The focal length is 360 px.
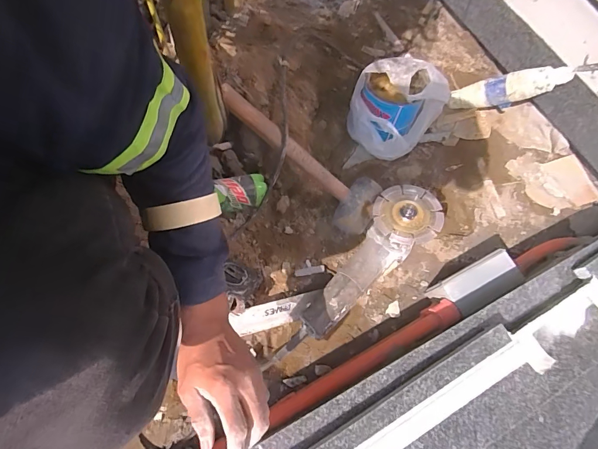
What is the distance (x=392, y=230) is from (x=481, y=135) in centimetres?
33.9

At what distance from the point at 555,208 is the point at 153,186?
28.01 inches

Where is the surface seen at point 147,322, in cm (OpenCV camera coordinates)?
(-8.5, 5.4, 19.8)

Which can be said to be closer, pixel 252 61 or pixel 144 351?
pixel 144 351

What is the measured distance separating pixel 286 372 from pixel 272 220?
26.3 cm

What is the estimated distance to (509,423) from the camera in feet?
1.331

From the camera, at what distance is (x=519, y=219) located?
69.7 centimetres

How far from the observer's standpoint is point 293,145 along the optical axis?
600mm

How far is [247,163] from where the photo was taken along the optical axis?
0.650 metres

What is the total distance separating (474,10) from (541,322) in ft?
2.058

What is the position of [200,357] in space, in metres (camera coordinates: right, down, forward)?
(-0.100, 0.134, 0.361)

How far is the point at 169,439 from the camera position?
1.731ft

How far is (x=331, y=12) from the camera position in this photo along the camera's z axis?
34.54 inches

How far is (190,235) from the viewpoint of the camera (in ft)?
1.202

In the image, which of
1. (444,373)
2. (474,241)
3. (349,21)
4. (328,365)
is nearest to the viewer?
(444,373)

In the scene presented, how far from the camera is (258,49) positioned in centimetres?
61.2

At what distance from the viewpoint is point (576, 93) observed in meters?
0.633

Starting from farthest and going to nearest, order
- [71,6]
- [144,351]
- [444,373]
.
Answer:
[444,373]
[144,351]
[71,6]

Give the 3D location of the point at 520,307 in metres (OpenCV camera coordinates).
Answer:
(0.282, 0.106, 0.479)

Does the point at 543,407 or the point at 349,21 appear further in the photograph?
the point at 349,21

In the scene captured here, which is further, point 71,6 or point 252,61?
point 252,61

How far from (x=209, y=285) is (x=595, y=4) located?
805 mm

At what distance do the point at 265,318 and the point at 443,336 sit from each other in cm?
26.0
